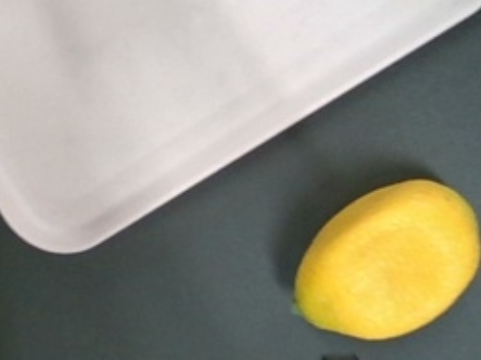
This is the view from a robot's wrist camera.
Question: Judging by the image, how wide do you think the yellow lemon seen at [391, 262] is? A rough figure will do.
Answer: 8 cm

Question: Depth estimate for the yellow lemon seen at [391, 262], please. A rough figure will do.
Answer: 31 cm

